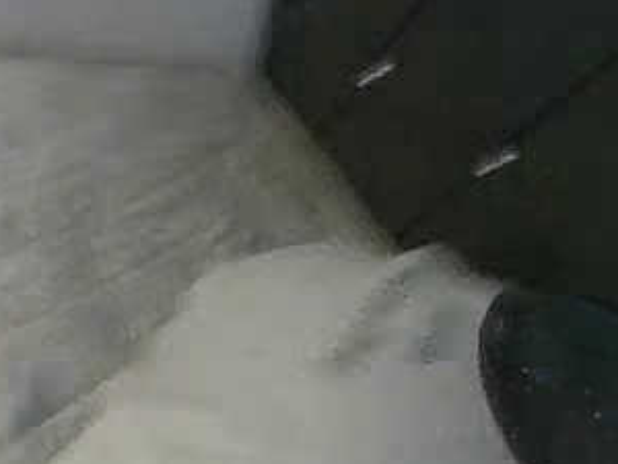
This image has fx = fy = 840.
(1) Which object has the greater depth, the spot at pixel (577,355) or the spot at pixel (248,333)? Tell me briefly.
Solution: The spot at pixel (248,333) is more distant.
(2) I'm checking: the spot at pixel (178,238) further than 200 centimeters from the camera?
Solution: No
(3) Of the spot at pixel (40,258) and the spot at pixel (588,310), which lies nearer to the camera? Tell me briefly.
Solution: The spot at pixel (588,310) is closer.
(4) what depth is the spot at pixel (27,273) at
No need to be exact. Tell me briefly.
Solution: 77 centimeters from the camera.
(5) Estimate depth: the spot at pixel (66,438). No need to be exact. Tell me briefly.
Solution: Maybe 60 centimeters.
